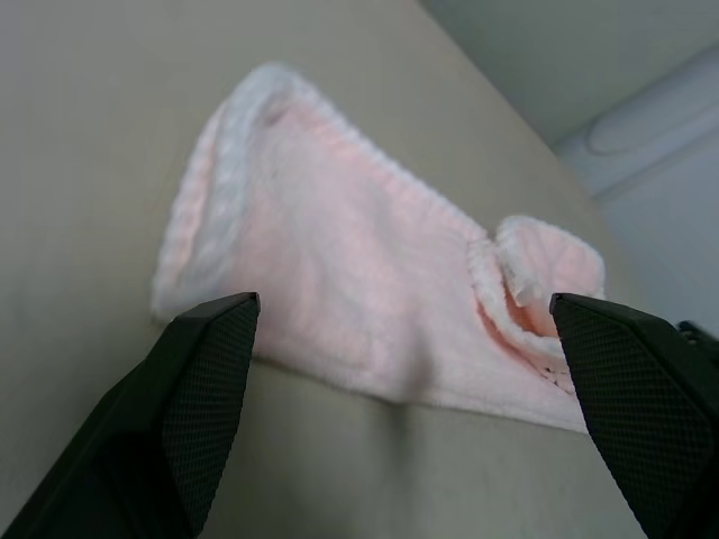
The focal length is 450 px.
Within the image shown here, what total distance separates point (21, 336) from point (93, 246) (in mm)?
31

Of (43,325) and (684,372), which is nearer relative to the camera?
(684,372)

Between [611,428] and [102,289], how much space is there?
12.2 cm

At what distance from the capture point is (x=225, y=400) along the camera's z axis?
0.264 feet

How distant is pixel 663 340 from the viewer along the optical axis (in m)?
0.071

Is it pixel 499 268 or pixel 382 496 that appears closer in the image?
pixel 382 496

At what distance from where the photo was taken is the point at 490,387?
0.741 feet

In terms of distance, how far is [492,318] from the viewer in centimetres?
24.6

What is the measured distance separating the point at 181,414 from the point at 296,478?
8.0cm

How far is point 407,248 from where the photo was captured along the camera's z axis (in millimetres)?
226

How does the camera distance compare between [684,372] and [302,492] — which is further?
[302,492]

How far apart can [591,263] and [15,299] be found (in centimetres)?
33.3

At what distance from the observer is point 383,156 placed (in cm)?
23.9

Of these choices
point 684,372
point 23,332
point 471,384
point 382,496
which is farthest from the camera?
point 471,384

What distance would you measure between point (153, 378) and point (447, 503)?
0.152m

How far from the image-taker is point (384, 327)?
0.610ft

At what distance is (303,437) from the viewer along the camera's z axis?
5.51 inches

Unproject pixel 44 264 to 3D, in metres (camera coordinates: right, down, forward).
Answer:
(-0.079, -0.002, 0.110)

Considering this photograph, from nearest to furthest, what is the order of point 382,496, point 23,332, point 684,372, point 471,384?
point 684,372
point 23,332
point 382,496
point 471,384

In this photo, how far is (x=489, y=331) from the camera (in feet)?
0.796

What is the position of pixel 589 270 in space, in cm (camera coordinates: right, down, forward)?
(16.6, 0.0, 32.1)

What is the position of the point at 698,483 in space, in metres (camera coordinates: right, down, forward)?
(0.045, 0.029, 0.059)

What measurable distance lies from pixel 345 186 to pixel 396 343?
0.078 meters
